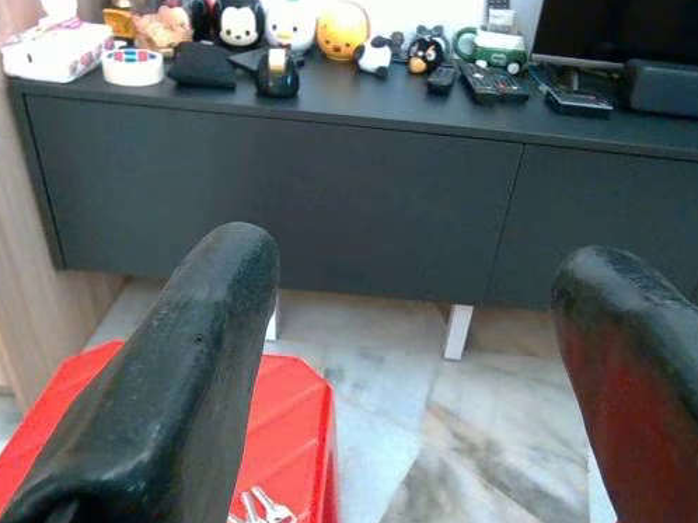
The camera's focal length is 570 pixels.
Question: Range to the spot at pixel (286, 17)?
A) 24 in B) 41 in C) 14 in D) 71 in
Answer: B

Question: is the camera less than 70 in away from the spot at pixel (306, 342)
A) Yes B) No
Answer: A

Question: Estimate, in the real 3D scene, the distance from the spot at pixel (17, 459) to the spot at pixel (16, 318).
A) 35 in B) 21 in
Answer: B

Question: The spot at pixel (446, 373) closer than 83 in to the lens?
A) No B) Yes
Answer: B

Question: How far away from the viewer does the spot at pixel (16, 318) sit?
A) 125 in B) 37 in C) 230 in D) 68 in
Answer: B

